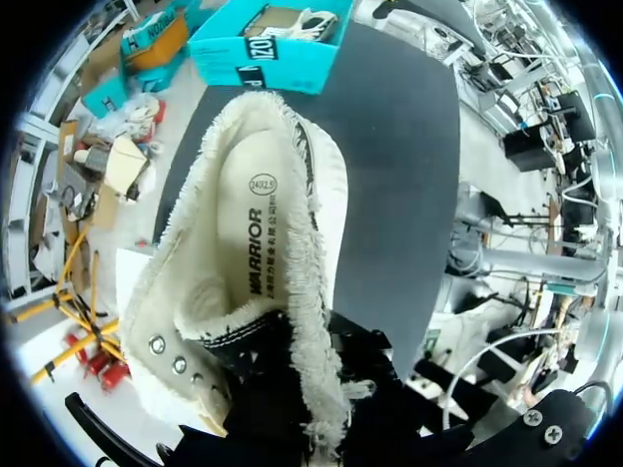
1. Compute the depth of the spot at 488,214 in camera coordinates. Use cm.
It's roughly 95.3 centimetres from the lens.
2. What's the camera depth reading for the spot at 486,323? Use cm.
Close to 142.2 centimetres.
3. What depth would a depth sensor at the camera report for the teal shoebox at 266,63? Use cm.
It's roughly 30.2 centimetres from the lens.
